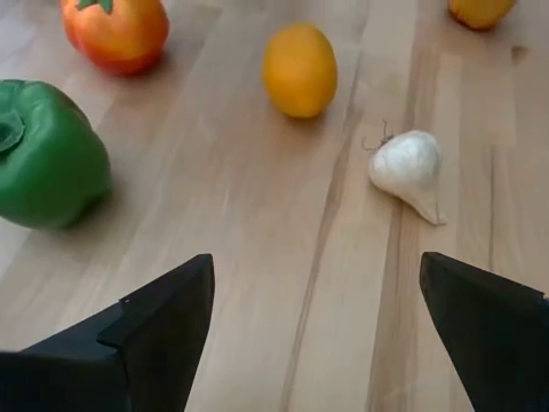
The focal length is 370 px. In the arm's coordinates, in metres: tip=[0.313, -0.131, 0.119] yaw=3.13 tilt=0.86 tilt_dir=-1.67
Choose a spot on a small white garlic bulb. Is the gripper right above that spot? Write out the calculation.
Small white garlic bulb: at (406, 160)
Where the gripper would land: (277, 345)
Gap right in the picture ≈ 0.078 m
Gap up in the picture ≈ 0.107 m
Picture right, in the arm's axes = (cos(yaw), sin(yaw)) = (cos(3.13), sin(3.13)) = (-1.000, 0.012)
Picture up, in the arm's axes = (-sin(yaw), cos(yaw)) = (-0.012, -1.000)
Move = gap right × picture right + gap up × picture up = 0.078 × (-1.000, 0.012) + 0.107 × (-0.012, -1.000) = (-0.079, -0.106) m
Goal = tip + move = (0.313, -0.131) + (-0.079, -0.106) = (0.234, -0.237) m
Length of the move = √((-0.079)² + (-0.106)²) = 0.132 m
Lined up (within 0.02 m)? 0.132 ≥ 0.02, so no
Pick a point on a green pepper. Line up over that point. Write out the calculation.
Green pepper: at (20, 144)
Where the gripper would land: (277, 345)
Gap right in the picture ≈ -0.141 m
Gap up in the picture ≈ 0.084 m
Picture right, in the arm's axes = (cos(yaw), sin(yaw)) = (cos(3.13), sin(3.13)) = (-1.000, 0.012)
Picture up, in the arm's axes = (-sin(yaw), cos(yaw)) = (-0.012, -1.000)
Move = gap right × picture right + gap up × picture up = -0.141 × (-1.000, 0.012) + 0.084 × (-0.012, -1.000) = (0.140, -0.086) m
Goal = tip + move = (0.313, -0.131) + (0.140, -0.086) = (0.453, -0.217) m
Length of the move = √(0.140² + (-0.086)²) = 0.164 m
Lined up already (within 0.02 m)? 0.164 ≥ 0.02, so no
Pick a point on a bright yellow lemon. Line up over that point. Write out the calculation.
Bright yellow lemon: at (299, 62)
Where the gripper would land: (277, 345)
Gap right in the picture ≈ 0.009 m
Gap up in the picture ≈ 0.181 m
Picture right, in the arm's axes = (cos(yaw), sin(yaw)) = (cos(3.13), sin(3.13)) = (-1.000, 0.012)
Picture up, in the arm's axes = (-sin(yaw), cos(yaw)) = (-0.012, -1.000)
Move = gap right × picture right + gap up × picture up = 0.009 × (-1.000, 0.012) + 0.181 × (-0.012, -1.000) = (-0.011, -0.181) m
Goal = tip + move = (0.313, -0.131) + (-0.011, -0.181) = (0.302, -0.312) m
Length of the move = √((-0.011)² + (-0.181)²) = 0.181 m
Lined up already (within 0.02 m)? 0.181 ≥ 0.02, so no
